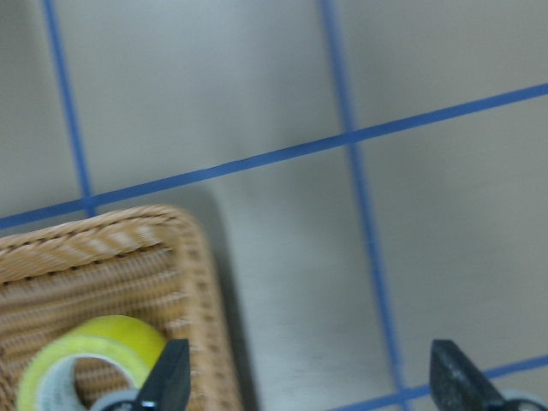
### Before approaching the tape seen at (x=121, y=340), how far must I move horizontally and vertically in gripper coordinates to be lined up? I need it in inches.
left: 5.3, then down: 2.4

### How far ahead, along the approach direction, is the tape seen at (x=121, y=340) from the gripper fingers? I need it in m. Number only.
0.140

